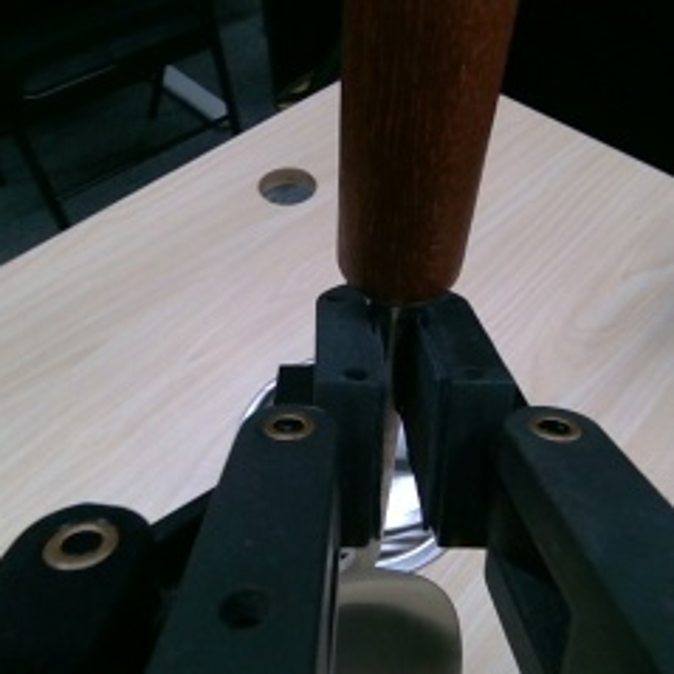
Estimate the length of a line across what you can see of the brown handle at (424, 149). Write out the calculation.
Real size ≈ 1.9 cm
Edges: (342, 147), (483, 152)
Size in pixels = √((483 - 342)² + (152 - 147)²) = 141 px
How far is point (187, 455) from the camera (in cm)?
36.8
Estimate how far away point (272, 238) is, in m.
0.481
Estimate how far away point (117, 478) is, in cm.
35.8
